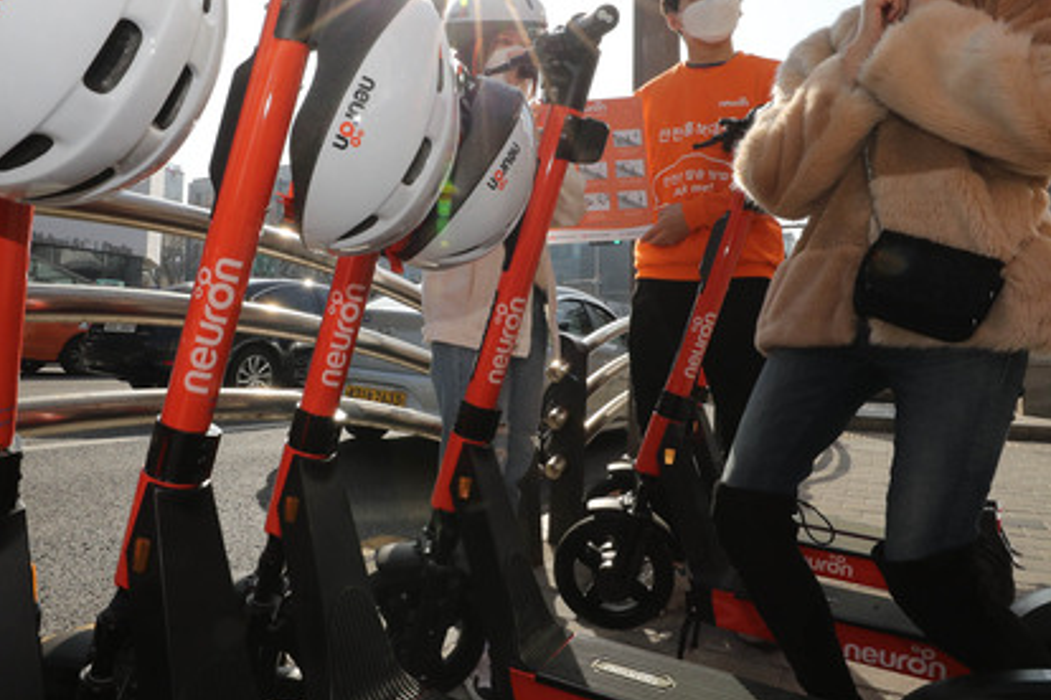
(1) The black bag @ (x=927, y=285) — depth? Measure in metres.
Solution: 1.232 m from the camera.
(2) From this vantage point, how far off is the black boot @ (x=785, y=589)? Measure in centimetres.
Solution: Depth: 144.2 cm.
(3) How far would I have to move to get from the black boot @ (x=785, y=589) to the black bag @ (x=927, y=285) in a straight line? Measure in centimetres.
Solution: Around 50.5 cm, point to point.
